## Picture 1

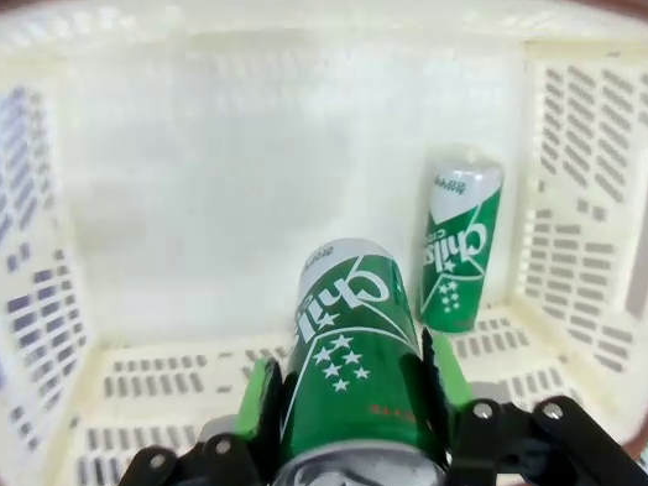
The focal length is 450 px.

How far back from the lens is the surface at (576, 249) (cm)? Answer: About 29.1 centimetres
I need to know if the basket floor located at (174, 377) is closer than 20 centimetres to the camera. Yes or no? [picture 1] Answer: No
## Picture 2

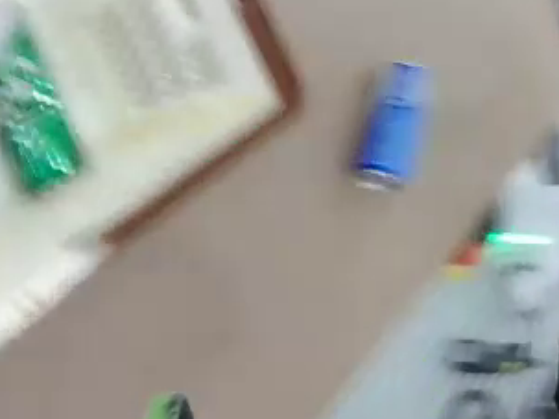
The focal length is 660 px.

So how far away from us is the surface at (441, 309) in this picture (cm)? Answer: About 102.1 centimetres
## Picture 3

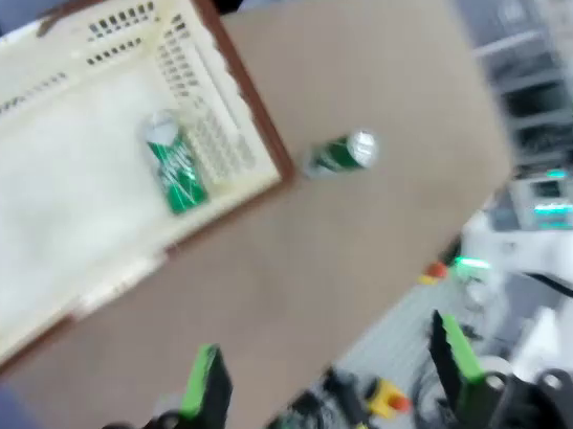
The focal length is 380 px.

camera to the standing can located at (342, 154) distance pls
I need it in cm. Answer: About 52.1 centimetres
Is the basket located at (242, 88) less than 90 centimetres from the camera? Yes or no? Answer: Yes
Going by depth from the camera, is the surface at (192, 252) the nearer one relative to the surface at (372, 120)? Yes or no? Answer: Yes
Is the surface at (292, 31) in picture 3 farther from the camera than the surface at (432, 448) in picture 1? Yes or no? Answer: Yes
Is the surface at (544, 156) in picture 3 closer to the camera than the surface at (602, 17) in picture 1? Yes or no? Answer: No
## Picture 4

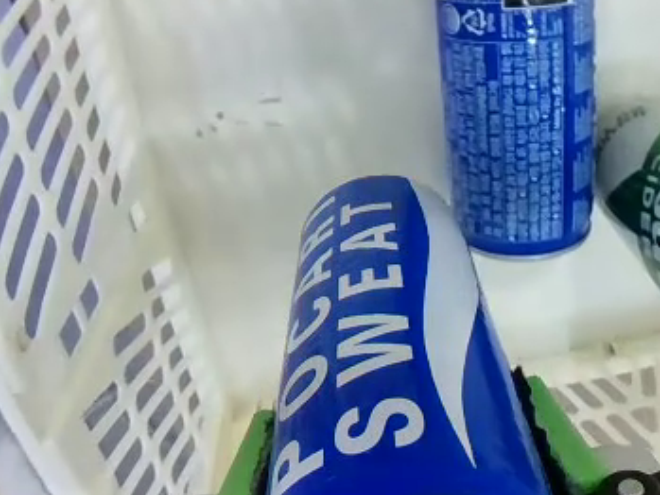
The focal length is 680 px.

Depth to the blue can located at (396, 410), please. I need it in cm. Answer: About 11.0 centimetres
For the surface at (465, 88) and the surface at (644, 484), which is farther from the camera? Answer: The surface at (465, 88)
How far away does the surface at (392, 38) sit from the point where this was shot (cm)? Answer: About 24.0 centimetres
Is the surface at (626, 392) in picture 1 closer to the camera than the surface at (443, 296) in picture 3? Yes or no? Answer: Yes
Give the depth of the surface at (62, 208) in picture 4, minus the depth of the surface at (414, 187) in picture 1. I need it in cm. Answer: -15.3 centimetres
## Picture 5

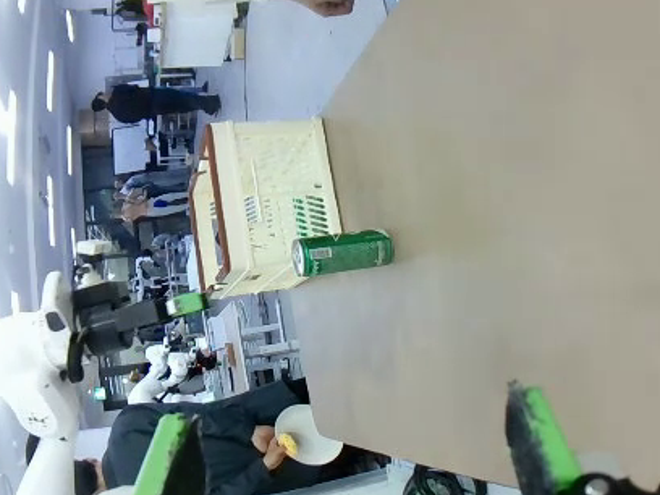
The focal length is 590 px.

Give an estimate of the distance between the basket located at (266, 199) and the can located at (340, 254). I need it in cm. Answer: About 18.5 centimetres
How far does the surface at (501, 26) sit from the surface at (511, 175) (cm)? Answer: About 12.9 centimetres
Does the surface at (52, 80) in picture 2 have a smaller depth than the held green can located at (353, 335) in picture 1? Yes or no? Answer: No
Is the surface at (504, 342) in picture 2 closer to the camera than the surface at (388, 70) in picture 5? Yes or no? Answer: No
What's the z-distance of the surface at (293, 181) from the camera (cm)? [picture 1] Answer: About 32.4 centimetres
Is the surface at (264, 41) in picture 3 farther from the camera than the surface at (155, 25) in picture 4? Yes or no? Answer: Yes
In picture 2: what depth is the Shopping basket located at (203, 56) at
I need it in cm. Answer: About 40.4 centimetres
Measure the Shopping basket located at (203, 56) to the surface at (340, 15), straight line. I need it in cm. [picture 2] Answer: About 32.3 centimetres
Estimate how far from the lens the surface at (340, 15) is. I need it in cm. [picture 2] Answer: About 68.7 centimetres
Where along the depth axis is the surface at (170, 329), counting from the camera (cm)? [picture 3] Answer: About 48.8 centimetres
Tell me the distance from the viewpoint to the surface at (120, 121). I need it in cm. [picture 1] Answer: About 28.8 centimetres
